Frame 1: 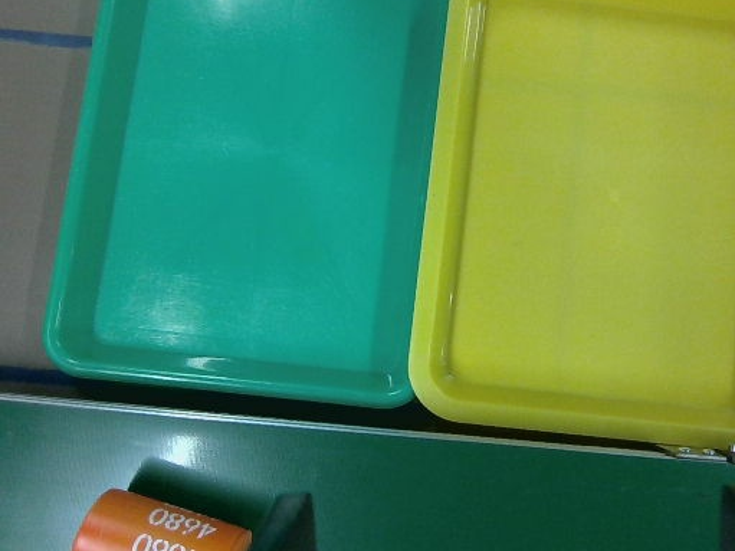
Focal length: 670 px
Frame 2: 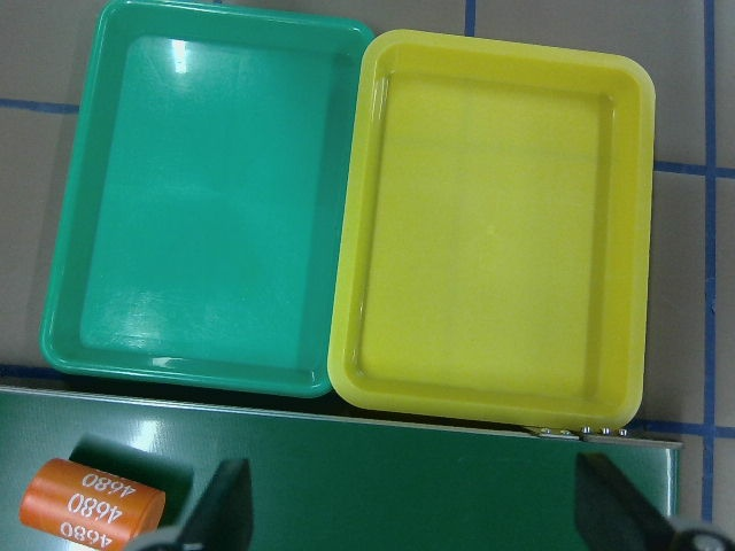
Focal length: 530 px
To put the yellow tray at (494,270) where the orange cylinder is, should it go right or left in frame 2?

Left.

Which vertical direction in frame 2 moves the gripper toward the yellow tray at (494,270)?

Up.

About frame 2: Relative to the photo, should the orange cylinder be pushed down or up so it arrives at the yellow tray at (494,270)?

Up.

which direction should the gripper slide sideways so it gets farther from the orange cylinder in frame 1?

Right.

